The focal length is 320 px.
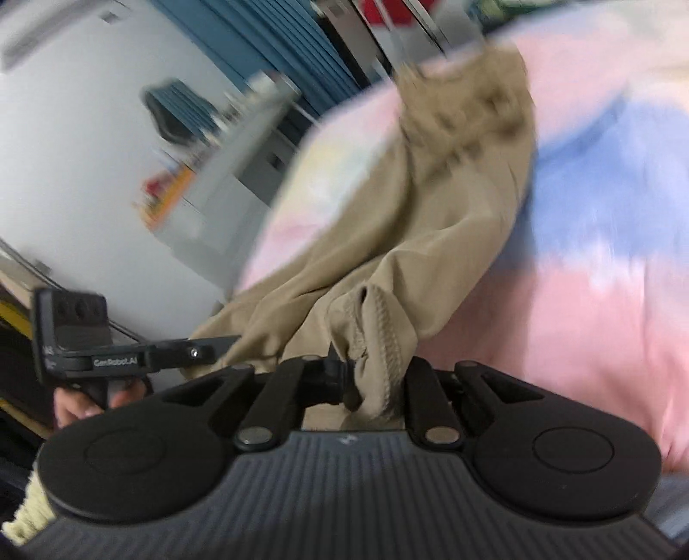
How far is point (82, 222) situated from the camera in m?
1.121

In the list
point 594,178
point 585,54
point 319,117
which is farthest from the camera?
point 319,117

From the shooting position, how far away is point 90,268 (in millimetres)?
1144

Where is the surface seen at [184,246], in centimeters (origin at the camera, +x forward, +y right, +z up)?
(137.9, -78.8, 11.6)

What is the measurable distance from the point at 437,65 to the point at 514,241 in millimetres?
521

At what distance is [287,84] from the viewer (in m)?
1.817

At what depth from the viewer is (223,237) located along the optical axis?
136.7cm

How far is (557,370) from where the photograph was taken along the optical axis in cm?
19.6

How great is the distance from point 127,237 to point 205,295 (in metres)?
0.545

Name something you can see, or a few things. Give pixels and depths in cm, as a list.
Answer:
- grey desk (241, 142): 149.5 cm

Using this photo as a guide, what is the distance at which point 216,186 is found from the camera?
135.5 centimetres

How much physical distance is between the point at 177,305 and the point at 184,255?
0.276 m

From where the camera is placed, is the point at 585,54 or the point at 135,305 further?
the point at 135,305

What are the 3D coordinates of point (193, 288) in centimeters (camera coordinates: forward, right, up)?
(158.8, -85.1, -9.7)

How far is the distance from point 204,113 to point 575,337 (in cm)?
227.6

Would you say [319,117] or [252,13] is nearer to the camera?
[252,13]

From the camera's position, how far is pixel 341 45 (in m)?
0.971

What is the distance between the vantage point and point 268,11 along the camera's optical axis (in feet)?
4.805
